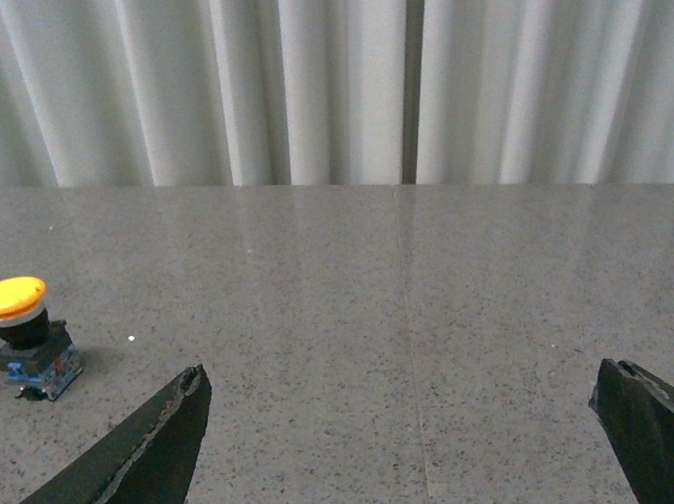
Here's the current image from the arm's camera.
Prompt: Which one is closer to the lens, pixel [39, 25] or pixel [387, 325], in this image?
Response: pixel [387, 325]

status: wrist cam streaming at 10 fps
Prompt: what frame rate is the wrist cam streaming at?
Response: The wrist cam is streaming at 10 fps.

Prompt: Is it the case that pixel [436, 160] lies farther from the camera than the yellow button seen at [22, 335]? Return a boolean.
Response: true

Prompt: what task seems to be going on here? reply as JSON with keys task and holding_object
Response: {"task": "unclear, possibly approaching the push-button device", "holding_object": false}

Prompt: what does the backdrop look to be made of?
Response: Pleated fabric

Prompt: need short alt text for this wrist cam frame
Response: Gripper over a speckled grey surface

